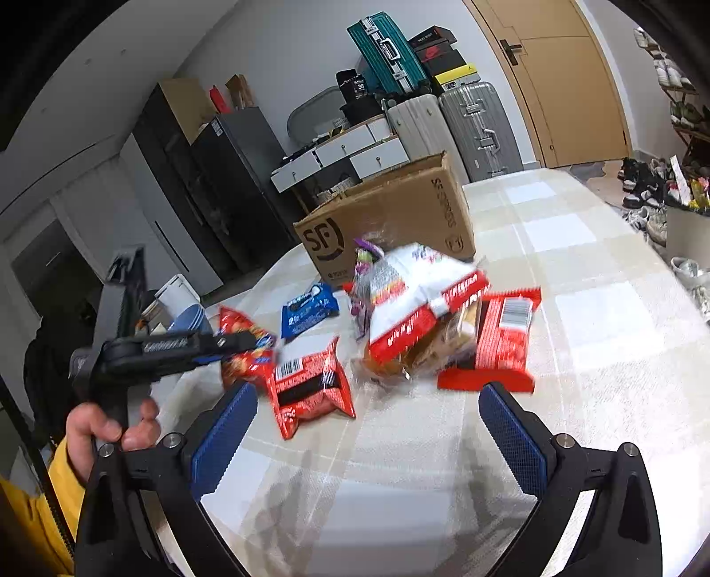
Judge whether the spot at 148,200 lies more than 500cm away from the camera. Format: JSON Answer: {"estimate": false}
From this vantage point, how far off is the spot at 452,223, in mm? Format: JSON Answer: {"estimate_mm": 279}
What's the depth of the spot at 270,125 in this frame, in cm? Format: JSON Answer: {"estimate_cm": 206.4}
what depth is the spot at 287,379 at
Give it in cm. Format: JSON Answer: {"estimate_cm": 23.5}
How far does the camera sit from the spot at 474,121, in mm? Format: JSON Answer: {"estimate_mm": 1250}
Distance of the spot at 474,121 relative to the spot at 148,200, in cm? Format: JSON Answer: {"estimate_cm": 369.1}
